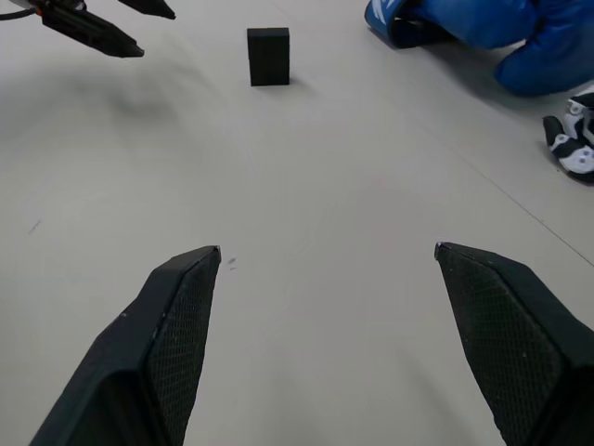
In this photo, of the box at column 270, row 56 and point column 539, row 431, the one closer to the camera is point column 539, row 431.
The range from the camera to point column 539, row 16 is 12 in.
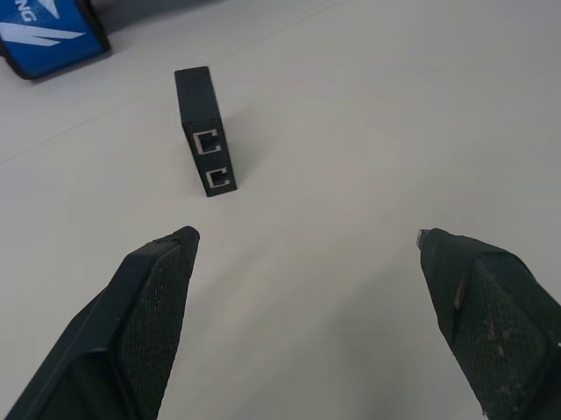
In this photo, of point column 528, row 275 and the box at column 207, row 131, the one closer to the camera is point column 528, row 275.
The range from the camera to point column 483, row 354 is 3 in.
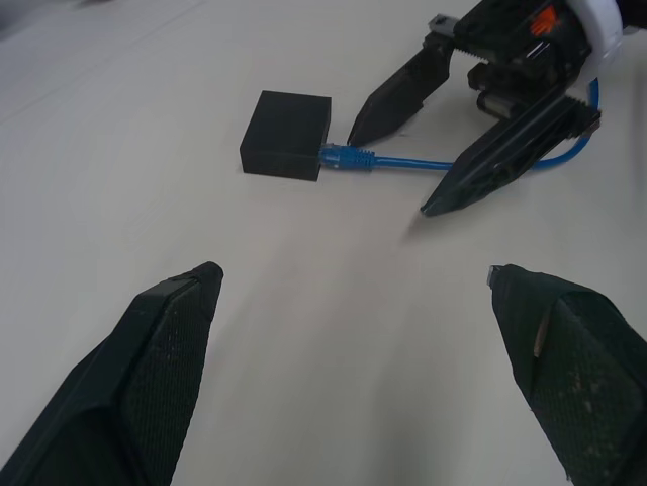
In this photo, of point column 322, row 197 and point column 186, row 379, the one closer to the camera is point column 186, row 379.
The range from the camera to the small black box at column 287, row 134 is 9 in.
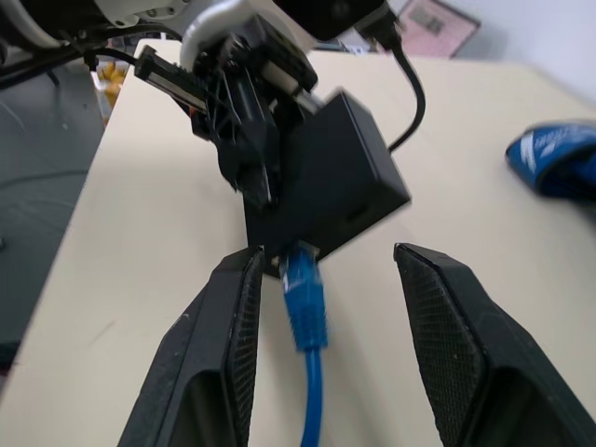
In this photo, of point column 264, row 132 and point column 68, row 35, the one closer to the camera is point column 264, row 132.
The range from the camera to point column 149, row 79 is 7 in.
